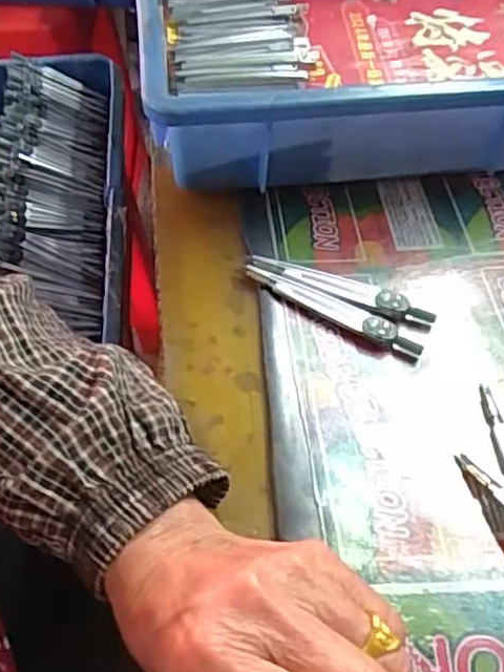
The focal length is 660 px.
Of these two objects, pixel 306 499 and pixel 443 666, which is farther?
pixel 306 499

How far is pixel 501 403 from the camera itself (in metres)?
0.350

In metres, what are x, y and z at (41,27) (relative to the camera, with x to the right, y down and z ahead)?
(-0.285, -0.417, 0.867)

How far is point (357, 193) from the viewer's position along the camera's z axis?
1.438 ft

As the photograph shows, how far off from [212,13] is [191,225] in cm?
23.9

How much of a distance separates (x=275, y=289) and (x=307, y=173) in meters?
0.096

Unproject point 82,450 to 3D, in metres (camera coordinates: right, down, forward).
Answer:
(-0.071, 0.048, 0.271)

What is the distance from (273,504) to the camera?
31.3 centimetres

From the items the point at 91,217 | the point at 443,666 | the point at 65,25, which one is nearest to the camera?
the point at 443,666

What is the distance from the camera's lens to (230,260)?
0.401 meters

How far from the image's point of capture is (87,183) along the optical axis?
631mm

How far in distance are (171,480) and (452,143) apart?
0.276 meters

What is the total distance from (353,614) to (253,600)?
1.41 inches

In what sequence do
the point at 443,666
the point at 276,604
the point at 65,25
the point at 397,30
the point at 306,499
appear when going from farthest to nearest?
the point at 65,25
the point at 397,30
the point at 306,499
the point at 443,666
the point at 276,604

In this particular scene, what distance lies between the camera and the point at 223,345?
0.366 metres

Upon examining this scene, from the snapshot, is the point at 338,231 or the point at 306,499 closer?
the point at 306,499

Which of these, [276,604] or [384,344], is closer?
[276,604]

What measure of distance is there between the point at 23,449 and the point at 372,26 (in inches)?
17.83

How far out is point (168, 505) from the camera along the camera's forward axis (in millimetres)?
271

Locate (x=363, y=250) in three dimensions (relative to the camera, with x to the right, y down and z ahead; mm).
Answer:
(68, -53, 414)

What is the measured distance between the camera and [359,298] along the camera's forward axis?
38.2 centimetres

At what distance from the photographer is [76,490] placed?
26.7 cm

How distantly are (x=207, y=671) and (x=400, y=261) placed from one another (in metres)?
0.276
